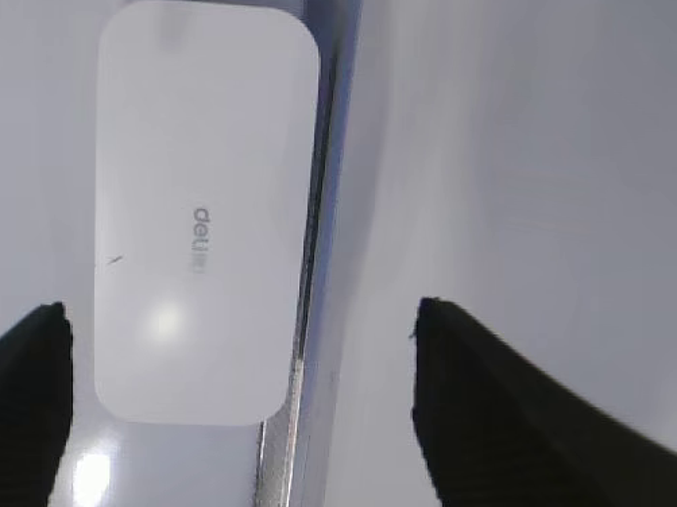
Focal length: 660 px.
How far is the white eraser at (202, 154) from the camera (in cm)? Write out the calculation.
Actual size ≈ 13.6 cm
Opposite edges: (183, 422), (213, 5)
Size in pixels = √((213 - 183)² + (422 - 5)²) = 418 px
Depth = focal length · actual size / size in pixels = 660 · 13.6 / 418 = 21.5 cm
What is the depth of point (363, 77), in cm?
22.2
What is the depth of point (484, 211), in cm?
23.6
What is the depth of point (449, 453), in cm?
10.5
